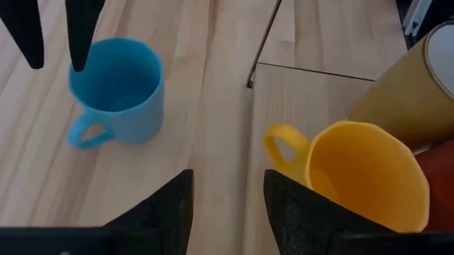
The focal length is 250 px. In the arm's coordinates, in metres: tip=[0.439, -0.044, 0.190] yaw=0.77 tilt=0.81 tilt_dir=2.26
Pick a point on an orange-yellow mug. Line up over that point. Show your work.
Orange-yellow mug: pixel (356, 165)
Going straight down, the gripper lands at: (205, 232)
Offset right in the picture ≈ 0.126 m
Offset up in the picture ≈ 0.046 m
Picture right, in the arm's axes = (cos(yaw), sin(yaw)) = (cos(0.77), sin(0.77)) = (0.718, 0.696)
Picture up, in the arm's axes = (-sin(yaw), cos(yaw)) = (-0.696, 0.718)
Move = offset right × picture right + offset up × picture up = 0.126 × (0.718, 0.696) + 0.046 × (-0.696, 0.718) = (0.058, 0.121) m
Target = tip + move = (0.439, -0.044) + (0.058, 0.121) = (0.497, 0.077) m
Distance to move = √(0.058² + 0.121²) = 0.134 m
Lined up before moving (within 0.02 m)? 0.134 ≥ 0.02, so no
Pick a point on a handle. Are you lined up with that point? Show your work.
Handle: pixel (85, 121)
Going straight down, the gripper lands at: (205, 232)
Offset right in the picture ≈ -0.117 m
Offset up in the picture ≈ 0.084 m
Picture right, in the arm's axes = (cos(yaw), sin(yaw)) = (cos(0.77), sin(0.77)) = (0.718, 0.696)
Picture up, in the arm's axes = (-sin(yaw), cos(yaw)) = (-0.696, 0.718)
Move = offset right × picture right + offset up × picture up = -0.117 × (0.718, 0.696) + 0.084 × (-0.696, 0.718) = (-0.142, -0.021) m
Target = tip + move = (0.439, -0.044) + (-0.142, -0.021) = (0.297, -0.065) m
Distance to move = √((-0.142)² + (-0.021)²) = 0.144 m
Lined up (within 0.02 m)? 0.144 ≥ 0.02, so no
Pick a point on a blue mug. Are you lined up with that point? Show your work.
Blue mug: pixel (115, 88)
Going straight down, the gripper lands at: (205, 232)
Offset right in the picture ≈ -0.113 m
Offset up in the picture ≈ 0.157 m
Picture right, in the arm's axes = (cos(yaw), sin(yaw)) = (cos(0.77), sin(0.77)) = (0.718, 0.696)
Picture up, in the arm's axes = (-sin(yaw), cos(yaw)) = (-0.696, 0.718)
Move = offset right × picture right + offset up × picture up = -0.113 × (0.718, 0.696) + 0.157 × (-0.696, 0.718) = (-0.190, 0.034) m
Target = tip + move = (0.439, -0.044) + (-0.190, 0.034) = (0.249, -0.010) m
Distance to move = √((-0.190)² + 0.034²) = 0.193 m
Lined up (within 0.02 m)? 0.193 ≥ 0.02, so no
